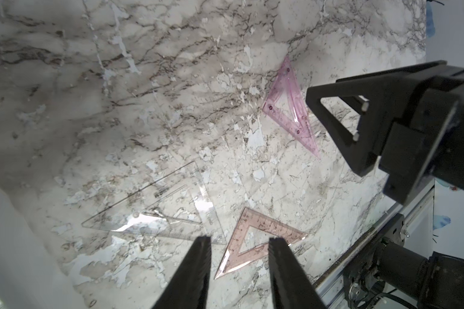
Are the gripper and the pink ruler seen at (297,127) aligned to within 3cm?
no
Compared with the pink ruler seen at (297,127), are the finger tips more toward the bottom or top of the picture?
bottom
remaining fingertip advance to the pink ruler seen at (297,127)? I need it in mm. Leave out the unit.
159
